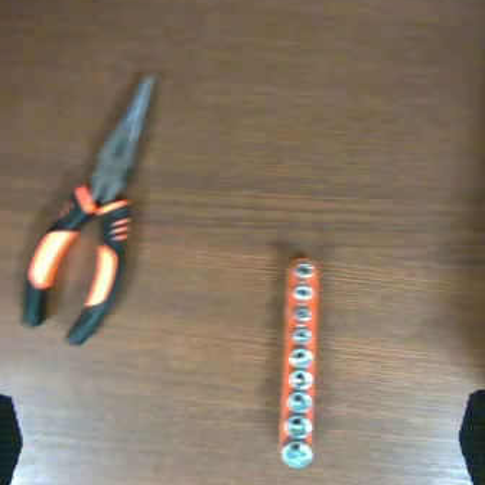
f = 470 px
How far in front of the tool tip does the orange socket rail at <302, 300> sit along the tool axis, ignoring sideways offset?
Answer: The orange socket rail at <302, 300> is 164 mm ahead.
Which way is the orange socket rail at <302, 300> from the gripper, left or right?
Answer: Right, I think.
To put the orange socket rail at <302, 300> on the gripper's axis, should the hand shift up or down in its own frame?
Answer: For pointing at the orange socket rail at <302, 300>, the required vertical shift in the gripper's own frame is down.
